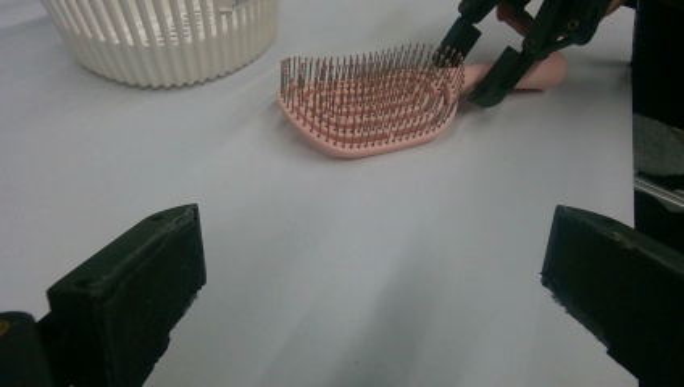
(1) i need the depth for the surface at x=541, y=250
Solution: 7.2 in
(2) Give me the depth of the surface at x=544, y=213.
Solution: 7.9 in
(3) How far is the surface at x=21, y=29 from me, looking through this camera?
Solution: 9.8 in
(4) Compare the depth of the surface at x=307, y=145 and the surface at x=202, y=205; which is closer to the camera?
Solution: the surface at x=202, y=205
